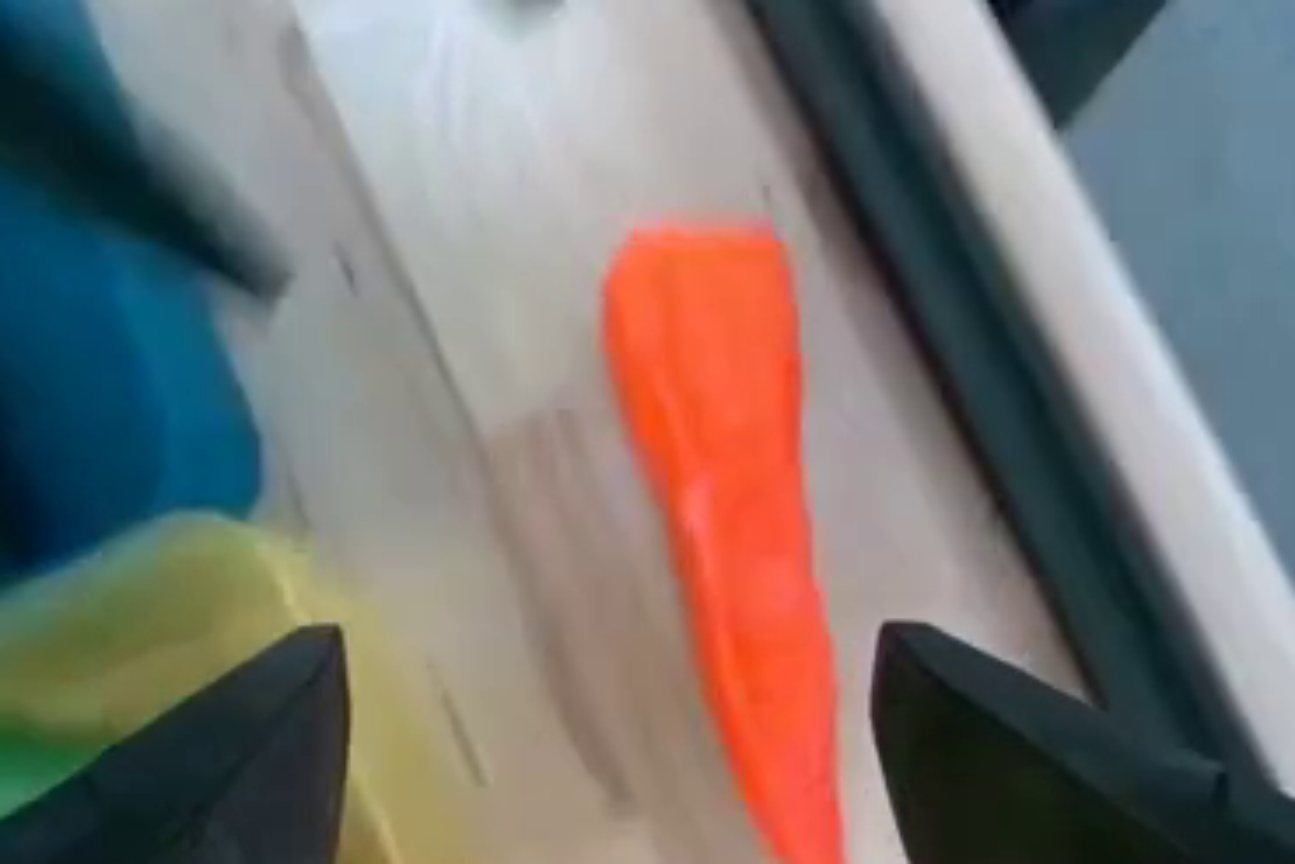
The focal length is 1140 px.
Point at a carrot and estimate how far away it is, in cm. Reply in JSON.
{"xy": [736, 620], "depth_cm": 22.7}
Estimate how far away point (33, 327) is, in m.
0.28
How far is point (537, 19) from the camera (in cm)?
26.8
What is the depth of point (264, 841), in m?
0.08
